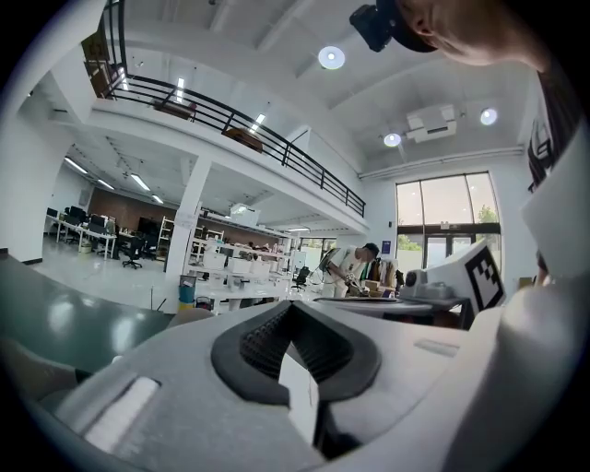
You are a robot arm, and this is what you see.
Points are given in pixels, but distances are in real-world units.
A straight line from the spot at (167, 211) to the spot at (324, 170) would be 6.9 m long.
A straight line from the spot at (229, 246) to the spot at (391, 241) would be 4.9 m long.
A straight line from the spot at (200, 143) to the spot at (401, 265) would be 6.2 m long.
